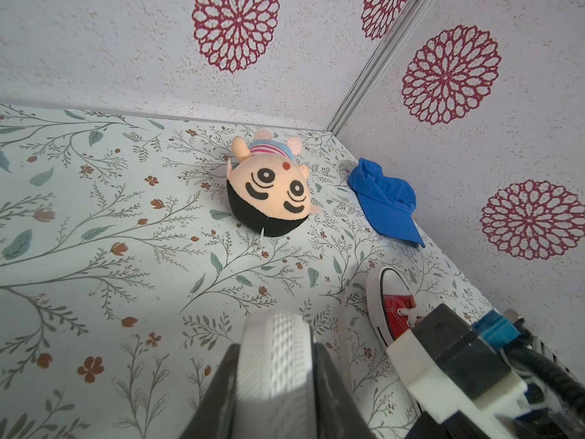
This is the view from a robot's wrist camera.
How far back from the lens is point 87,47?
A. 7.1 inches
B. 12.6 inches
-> B.
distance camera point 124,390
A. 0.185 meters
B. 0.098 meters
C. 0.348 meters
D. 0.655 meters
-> A.
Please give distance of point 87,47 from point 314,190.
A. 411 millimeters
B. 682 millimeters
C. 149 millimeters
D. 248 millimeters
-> A.
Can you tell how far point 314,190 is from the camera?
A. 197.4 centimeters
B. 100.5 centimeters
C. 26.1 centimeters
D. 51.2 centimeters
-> D.
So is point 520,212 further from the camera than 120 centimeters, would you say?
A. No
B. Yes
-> A.
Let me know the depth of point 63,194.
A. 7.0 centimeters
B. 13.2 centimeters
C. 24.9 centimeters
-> C.
